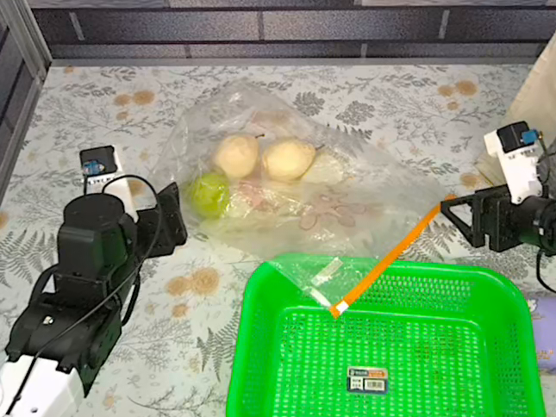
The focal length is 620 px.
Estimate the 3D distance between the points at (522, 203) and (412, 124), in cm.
42.2
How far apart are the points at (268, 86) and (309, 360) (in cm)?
52.3
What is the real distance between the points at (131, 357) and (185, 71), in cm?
55.2
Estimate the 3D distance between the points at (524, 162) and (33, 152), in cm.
82.4
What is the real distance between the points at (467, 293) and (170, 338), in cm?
42.5
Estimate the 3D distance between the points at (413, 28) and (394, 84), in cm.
11.9
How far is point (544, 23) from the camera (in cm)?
121.2
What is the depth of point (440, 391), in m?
0.840
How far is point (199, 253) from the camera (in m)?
0.977
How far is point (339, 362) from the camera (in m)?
0.866
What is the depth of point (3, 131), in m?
1.146
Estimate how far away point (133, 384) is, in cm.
85.1
